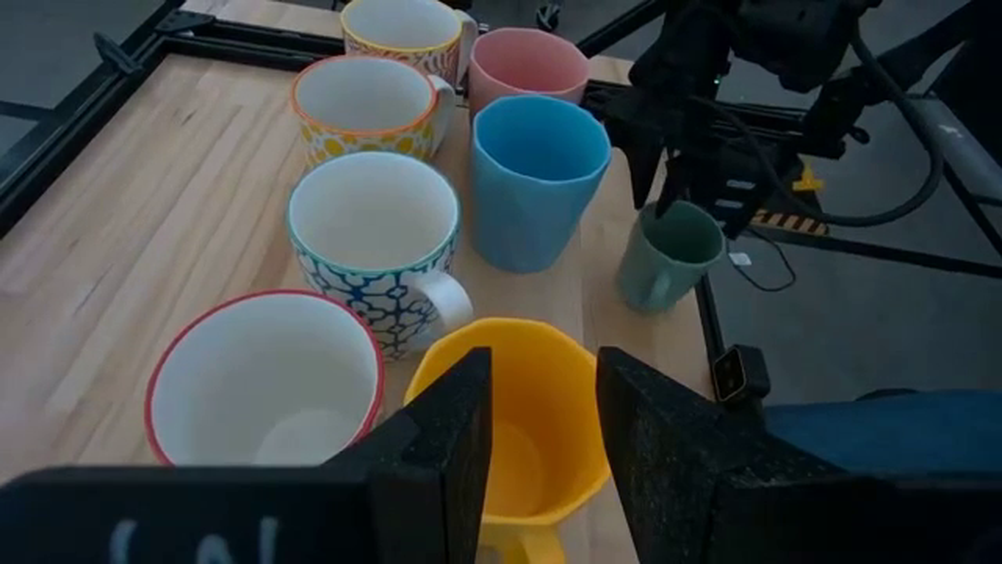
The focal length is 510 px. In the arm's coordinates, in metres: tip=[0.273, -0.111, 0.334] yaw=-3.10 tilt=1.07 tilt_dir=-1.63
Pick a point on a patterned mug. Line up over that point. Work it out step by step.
Patterned mug: at (373, 202)
Spot straight below the gripper: below the picture
Gap right in the picture ~ -0.065 m
Gap up in the picture ~ 0.152 m
Picture right, in the arm's axes = (cos(yaw), sin(yaw)) = (cos(-3.10), sin(-3.10)) = (-0.999, -0.042)
Picture up, in the arm's axes = (-sin(yaw), cos(yaw)) = (0.042, -0.999)
Move = gap right * picture right + gap up * picture up = -0.065 * (-0.999, -0.042) + 0.152 * (0.042, -0.999) = (0.071, -0.149) m
New position = tip + move = (0.273, -0.111) + (0.071, -0.149) = (0.344, -0.260) m
Length of the move = sqrt(0.071**2 + (-0.149)**2) = 0.165 m
Already lined up (within 0.02 m)? 0.165 >= 0.02, so no
